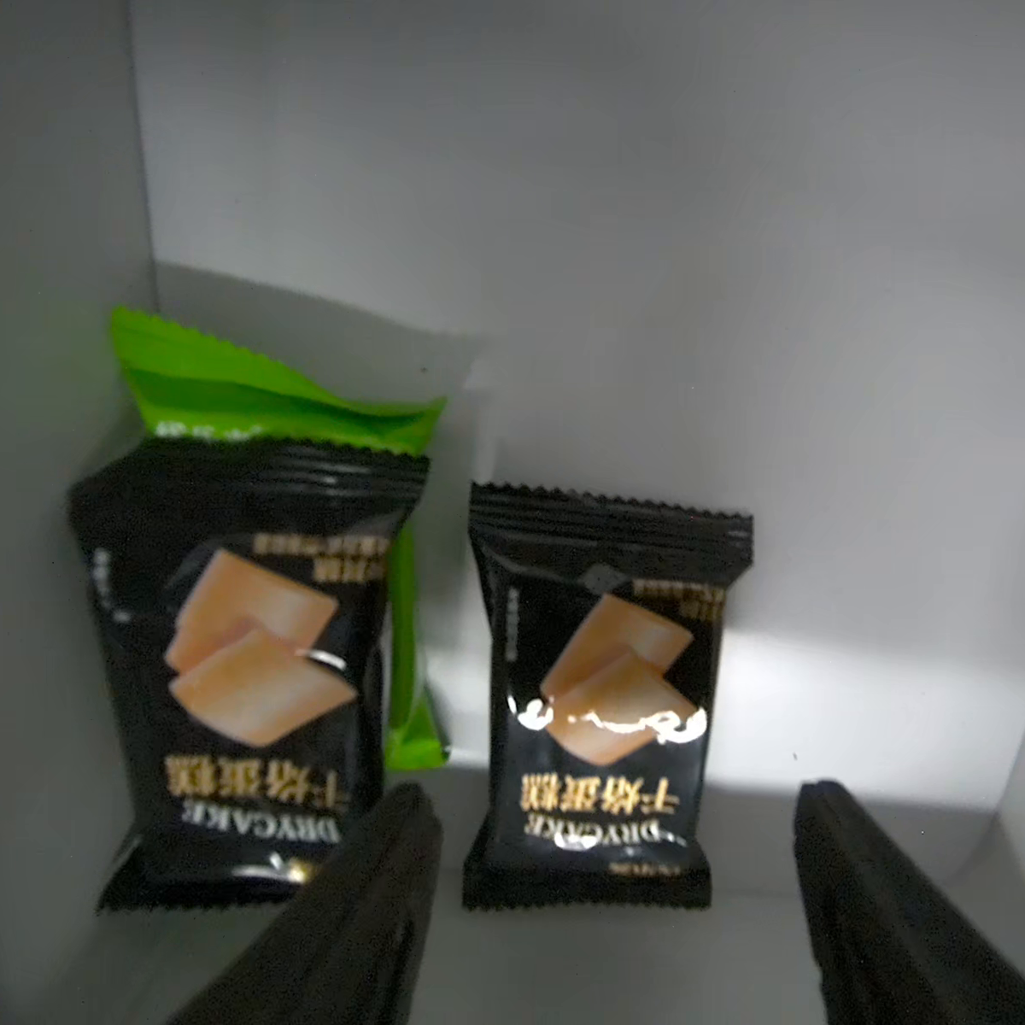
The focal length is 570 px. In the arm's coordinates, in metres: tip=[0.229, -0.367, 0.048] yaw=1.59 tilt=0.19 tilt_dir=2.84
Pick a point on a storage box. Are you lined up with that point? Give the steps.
Storage box: at (879, 443)
Where the gripper would land: (591, 749)
Gap right in the image ≈ 0.056 m
Gap up in the image ≈ 0.054 m
Image right, in the arm's axes = (cos(yaw), sin(yaw)) = (cos(1.59), sin(1.59)) = (-0.019, 1.000)
Image up, in the arm's axes = (-sin(yaw), cos(yaw)) = (-1.000, -0.019)
Move = gap right × image right + gap up × image up = 0.056 × (-0.019, 1.000) + 0.054 × (-1.000, -0.019) = (-0.055, 0.055) m
New position = tip + move = (0.229, -0.367) + (-0.055, 0.055) = (0.174, -0.312) m
Distance to move = √((-0.055)² + 0.055²) = 0.078 m
Lined up (within 0.02 m)? 0.078 ≥ 0.02, so no
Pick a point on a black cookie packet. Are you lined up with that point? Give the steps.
Black cookie packet: at (600, 701)
Where the gripper would land: (591, 749)
Gap right in the image ≈ 0.002 m
Gap up in the image ≈ 0.010 m
Image right, in the arm's axes = (cos(yaw), sin(yaw)) = (cos(1.59), sin(1.59)) = (-0.019, 1.000)
Image up, in the arm's axes = (-sin(yaw), cos(yaw)) = (-1.000, -0.019)
Move = gap right × image right + gap up × image up = 0.002 × (-0.019, 1.000) + 0.010 × (-1.000, -0.019) = (-0.010, 0.002) m
New position = tip + move = (0.229, -0.367) + (-0.010, 0.002) = (0.219, -0.365) m
Distance to move = √((-0.010)² + 0.002²) = 0.010 m
Lined up (within 0.02 m)? 0.010 < 0.02, so yes
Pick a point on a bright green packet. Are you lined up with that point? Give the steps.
Bright green packet: at (268, 390)
Where the gripper would land: (591, 749)
Gap right in the image ≈ -0.053 m
Gap up in the image ≈ 0.065 m
Image right, in the arm's axes = (cos(yaw), sin(yaw)) = (cos(1.59), sin(1.59)) = (-0.019, 1.000)
Image up, in the arm's axes = (-sin(yaw), cos(yaw)) = (-1.000, -0.019)
Move = gap right × image right + gap up × image up = -0.053 × (-0.019, 1.000) + 0.065 × (-1.000, -0.019) = (-0.064, -0.054) m
New position = tip + move = (0.229, -0.367) + (-0.064, -0.054) = (0.165, -0.421) m
Distance to move = √((-0.064)² + (-0.054)²) = 0.084 m
Lined up (within 0.02 m)? 0.084 ≥ 0.02, so no
